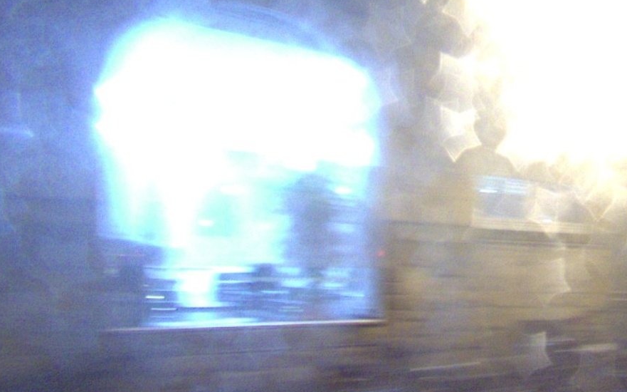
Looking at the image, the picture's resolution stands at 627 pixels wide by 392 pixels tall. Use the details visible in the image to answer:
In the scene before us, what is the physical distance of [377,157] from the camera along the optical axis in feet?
26.3

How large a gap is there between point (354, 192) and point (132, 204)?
7.52 ft

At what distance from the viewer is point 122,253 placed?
6.71 m

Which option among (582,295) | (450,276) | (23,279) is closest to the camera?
(23,279)

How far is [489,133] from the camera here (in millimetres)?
8788

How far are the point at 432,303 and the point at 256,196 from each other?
7.71 feet

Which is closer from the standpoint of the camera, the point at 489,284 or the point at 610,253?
the point at 489,284

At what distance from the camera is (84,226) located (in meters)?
6.50

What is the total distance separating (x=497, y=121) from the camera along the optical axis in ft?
28.9

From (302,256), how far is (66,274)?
2.21 m

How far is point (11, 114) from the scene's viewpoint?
6356 mm

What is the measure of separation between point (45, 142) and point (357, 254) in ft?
10.3

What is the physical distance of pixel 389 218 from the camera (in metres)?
7.94

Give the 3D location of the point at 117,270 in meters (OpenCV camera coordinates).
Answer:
(-1.72, 0.66, 6.72)

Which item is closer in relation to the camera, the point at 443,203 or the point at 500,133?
the point at 443,203

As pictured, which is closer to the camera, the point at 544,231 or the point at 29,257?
the point at 29,257

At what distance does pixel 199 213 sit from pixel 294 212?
0.98 metres

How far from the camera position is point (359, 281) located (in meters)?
8.37

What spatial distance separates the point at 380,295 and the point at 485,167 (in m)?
2.18

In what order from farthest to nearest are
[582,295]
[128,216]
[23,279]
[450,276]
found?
1. [582,295]
2. [450,276]
3. [128,216]
4. [23,279]

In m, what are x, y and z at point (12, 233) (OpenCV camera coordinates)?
(-2.37, 0.32, 6.22)

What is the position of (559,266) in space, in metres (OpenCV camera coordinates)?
(3.15, 0.85, 8.66)

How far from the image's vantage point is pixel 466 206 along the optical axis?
838 cm
